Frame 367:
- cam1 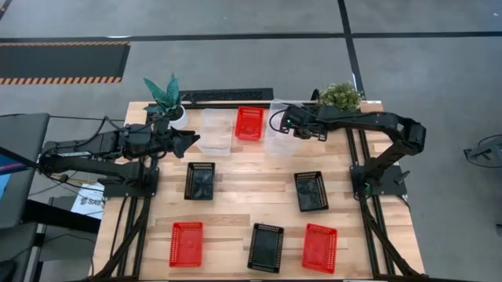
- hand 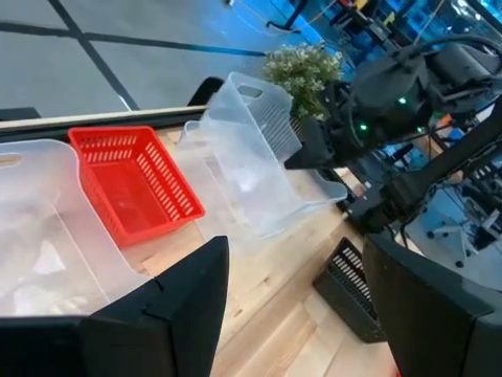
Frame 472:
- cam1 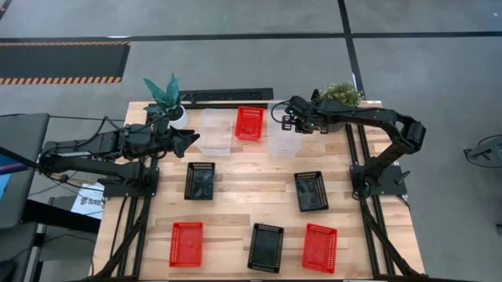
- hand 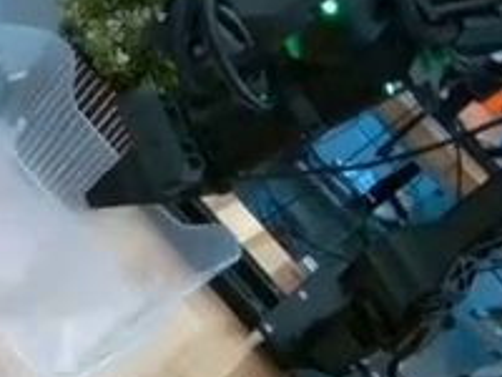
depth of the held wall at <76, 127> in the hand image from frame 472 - 65.4 cm
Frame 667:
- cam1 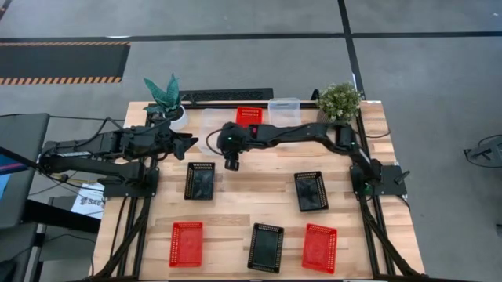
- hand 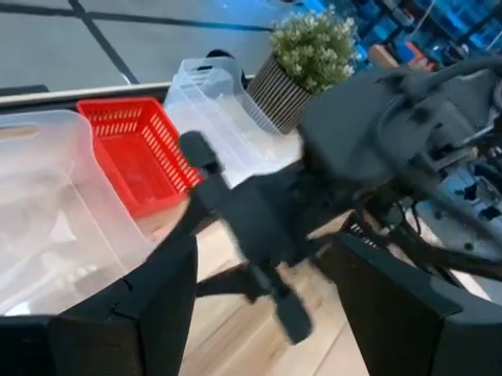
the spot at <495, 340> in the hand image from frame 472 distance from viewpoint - 397.4 cm
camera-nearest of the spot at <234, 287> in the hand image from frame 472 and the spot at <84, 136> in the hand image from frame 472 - the spot at <84, 136> in the hand image from frame 472
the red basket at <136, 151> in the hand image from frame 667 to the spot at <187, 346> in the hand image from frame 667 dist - 26.3 cm
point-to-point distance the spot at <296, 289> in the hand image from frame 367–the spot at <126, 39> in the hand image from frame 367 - 243.7 cm
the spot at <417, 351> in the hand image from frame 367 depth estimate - 7.4 cm
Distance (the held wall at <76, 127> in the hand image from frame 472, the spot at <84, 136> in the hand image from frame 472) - 1.0 cm
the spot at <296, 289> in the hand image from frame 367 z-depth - 53.2 cm
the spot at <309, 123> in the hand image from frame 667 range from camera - 20.3 cm
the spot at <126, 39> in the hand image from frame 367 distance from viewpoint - 242.1 cm
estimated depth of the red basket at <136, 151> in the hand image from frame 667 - 46.7 cm
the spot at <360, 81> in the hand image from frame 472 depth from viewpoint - 46.5 cm
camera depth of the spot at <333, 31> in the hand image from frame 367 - 462.9 cm
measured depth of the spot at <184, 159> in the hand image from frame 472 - 42.6 cm
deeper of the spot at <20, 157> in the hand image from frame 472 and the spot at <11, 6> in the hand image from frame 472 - the spot at <11, 6> in the hand image from frame 472
